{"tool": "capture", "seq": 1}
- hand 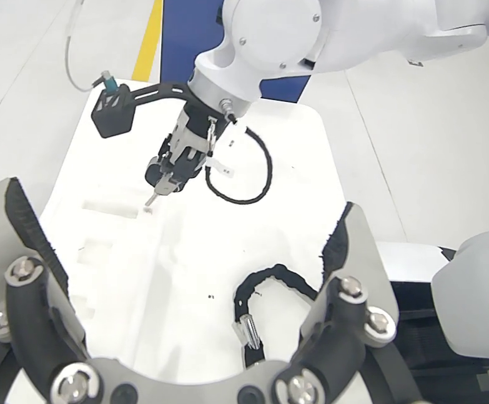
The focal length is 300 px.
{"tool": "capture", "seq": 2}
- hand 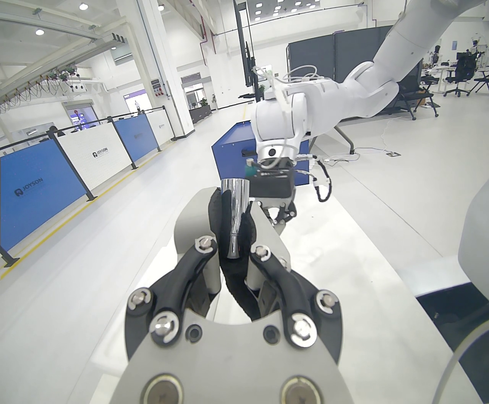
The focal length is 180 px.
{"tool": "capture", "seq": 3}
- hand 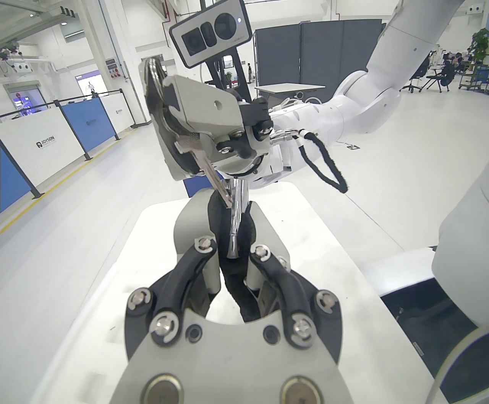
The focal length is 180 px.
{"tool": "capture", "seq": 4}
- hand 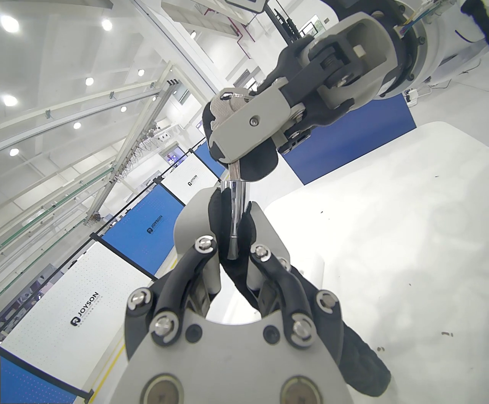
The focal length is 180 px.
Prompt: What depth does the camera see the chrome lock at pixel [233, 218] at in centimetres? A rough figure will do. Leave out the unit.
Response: 11

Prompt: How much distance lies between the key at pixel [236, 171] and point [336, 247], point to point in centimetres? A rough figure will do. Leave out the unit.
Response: 38

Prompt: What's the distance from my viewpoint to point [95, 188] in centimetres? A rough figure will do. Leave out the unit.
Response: 577

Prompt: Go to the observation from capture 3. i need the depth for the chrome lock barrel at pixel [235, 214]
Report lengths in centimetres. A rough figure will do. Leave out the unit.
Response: 11

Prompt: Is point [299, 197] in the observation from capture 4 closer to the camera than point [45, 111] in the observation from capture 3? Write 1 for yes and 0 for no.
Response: 1

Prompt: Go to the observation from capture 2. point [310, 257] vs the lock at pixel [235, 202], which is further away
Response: point [310, 257]

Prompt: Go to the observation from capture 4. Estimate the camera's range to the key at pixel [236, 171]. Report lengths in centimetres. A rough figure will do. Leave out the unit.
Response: 12

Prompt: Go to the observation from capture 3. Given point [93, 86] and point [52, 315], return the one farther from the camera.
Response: point [93, 86]

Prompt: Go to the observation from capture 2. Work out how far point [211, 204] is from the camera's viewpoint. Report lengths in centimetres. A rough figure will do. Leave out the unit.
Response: 12

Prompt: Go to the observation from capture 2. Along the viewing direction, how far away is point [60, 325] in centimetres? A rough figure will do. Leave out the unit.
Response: 111

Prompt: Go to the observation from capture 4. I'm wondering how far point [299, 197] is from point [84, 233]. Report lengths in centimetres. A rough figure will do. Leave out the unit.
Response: 651

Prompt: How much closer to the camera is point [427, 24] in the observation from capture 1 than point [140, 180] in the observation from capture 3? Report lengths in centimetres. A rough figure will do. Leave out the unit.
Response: 212

